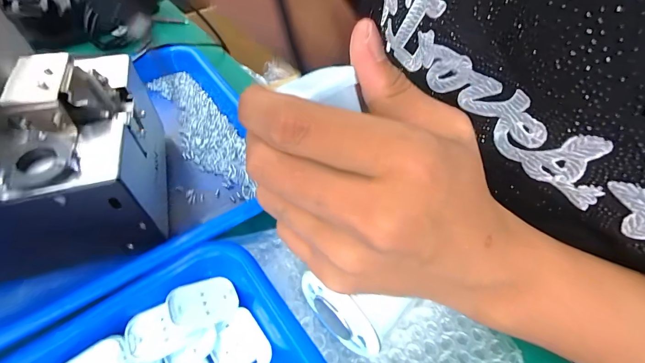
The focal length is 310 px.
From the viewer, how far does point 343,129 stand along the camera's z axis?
101mm

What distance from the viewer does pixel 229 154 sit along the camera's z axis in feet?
0.906

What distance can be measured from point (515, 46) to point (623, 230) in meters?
0.098

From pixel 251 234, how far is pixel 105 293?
94 millimetres

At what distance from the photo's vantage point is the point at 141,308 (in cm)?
18.3

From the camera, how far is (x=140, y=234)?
0.686 feet

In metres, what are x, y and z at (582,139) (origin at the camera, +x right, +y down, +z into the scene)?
(0.108, -0.018, 0.129)

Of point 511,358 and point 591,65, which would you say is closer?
point 591,65

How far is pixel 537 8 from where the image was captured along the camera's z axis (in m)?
0.124

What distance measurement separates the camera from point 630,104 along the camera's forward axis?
11.0 centimetres

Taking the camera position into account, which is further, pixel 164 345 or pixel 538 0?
pixel 164 345

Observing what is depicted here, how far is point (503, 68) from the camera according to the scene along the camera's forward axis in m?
0.152

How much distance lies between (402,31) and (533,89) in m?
0.098

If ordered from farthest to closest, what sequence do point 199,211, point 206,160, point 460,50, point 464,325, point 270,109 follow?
point 206,160 > point 199,211 > point 464,325 > point 460,50 > point 270,109

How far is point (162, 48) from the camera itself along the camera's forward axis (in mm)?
324

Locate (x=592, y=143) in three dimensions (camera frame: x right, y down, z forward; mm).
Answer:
(110, -16, 127)

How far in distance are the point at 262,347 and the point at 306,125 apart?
0.146 metres

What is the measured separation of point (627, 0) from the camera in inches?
3.88

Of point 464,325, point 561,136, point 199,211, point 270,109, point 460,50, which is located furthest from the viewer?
point 199,211

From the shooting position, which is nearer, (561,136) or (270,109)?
(270,109)

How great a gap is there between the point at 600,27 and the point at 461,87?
75mm

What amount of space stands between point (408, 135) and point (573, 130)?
8.1 centimetres

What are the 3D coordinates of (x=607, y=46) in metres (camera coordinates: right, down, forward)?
(0.099, -0.047, 0.108)
